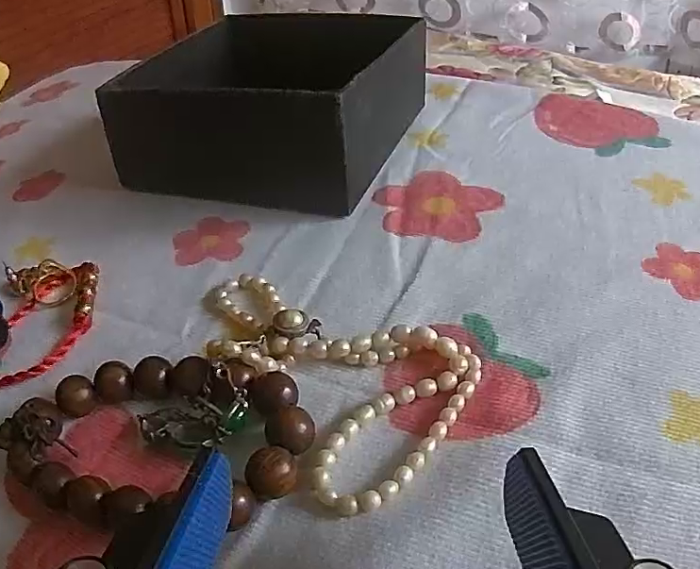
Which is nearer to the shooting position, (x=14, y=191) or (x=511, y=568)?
(x=511, y=568)

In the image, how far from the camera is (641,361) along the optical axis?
17.3 centimetres

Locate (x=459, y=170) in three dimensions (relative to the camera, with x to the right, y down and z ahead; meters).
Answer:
(0.053, -0.056, 0.275)

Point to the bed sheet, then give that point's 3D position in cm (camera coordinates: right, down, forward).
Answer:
[654,435], at (8.9, 4.4, 15.0)

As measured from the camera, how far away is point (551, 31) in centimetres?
185.7

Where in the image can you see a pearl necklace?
(389,408)

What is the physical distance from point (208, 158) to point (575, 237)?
162mm

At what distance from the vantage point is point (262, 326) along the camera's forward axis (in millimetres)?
196

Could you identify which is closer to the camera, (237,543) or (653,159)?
(237,543)

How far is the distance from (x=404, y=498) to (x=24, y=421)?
11.4 centimetres

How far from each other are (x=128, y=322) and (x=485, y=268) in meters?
0.135

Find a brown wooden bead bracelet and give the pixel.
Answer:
(154, 429)

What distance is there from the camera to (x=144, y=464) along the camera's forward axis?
0.512 ft

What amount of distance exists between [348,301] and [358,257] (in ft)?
0.086

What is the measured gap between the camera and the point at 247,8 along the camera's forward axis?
7.309 feet

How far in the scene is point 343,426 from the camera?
0.160 meters

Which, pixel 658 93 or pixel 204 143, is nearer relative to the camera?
pixel 204 143

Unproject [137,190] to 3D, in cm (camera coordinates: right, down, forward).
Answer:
(-11.0, -4.9, 28.4)

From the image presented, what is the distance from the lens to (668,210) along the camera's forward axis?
0.789ft

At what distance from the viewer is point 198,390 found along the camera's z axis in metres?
0.167
